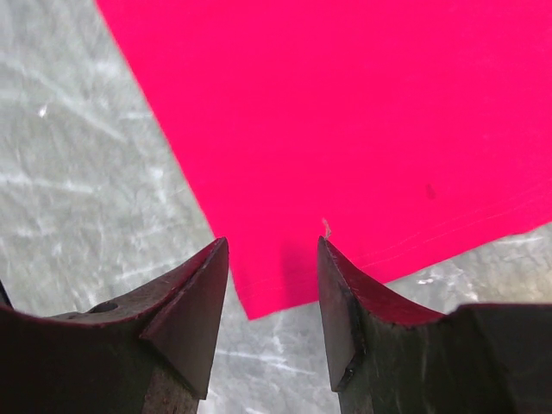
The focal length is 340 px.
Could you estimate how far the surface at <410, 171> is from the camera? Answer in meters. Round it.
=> Close to 0.20 meters.
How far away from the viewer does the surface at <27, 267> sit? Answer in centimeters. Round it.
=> Its depth is about 23 centimeters.
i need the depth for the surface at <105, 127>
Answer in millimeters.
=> It's roughly 206 millimeters from the lens.
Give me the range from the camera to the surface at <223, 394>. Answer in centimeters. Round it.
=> Looks like 24 centimeters.
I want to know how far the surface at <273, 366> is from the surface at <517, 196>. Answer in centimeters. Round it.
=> Close to 19 centimeters.
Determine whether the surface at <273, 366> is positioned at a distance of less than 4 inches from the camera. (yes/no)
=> No.
